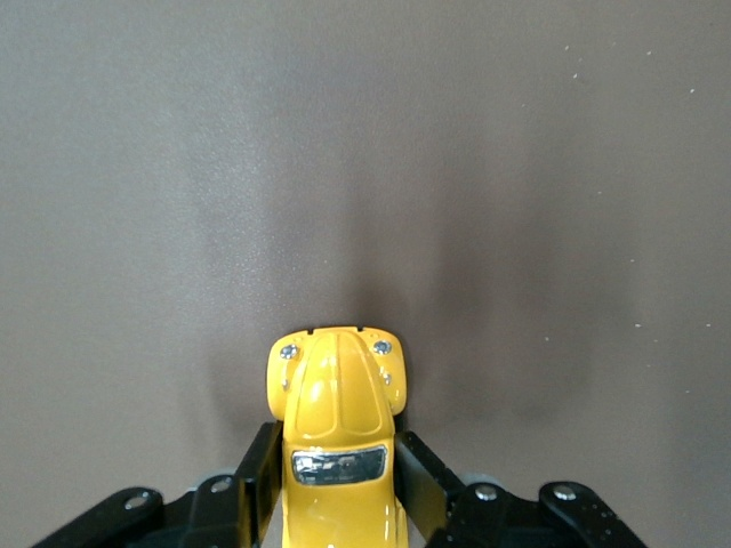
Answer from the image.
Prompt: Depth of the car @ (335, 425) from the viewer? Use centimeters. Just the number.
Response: 13.1

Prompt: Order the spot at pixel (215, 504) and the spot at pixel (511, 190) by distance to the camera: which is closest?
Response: spot at pixel (215, 504)

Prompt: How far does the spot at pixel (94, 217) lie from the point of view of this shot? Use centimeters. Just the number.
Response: 15.4

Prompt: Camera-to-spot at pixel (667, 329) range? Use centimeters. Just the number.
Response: 17.0

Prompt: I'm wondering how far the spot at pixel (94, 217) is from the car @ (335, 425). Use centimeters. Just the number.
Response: 11.0

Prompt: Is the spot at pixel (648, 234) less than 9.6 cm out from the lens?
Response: Nope

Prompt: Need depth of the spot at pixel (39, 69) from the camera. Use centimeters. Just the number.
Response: 14.6

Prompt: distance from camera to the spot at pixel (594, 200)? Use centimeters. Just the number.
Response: 16.1

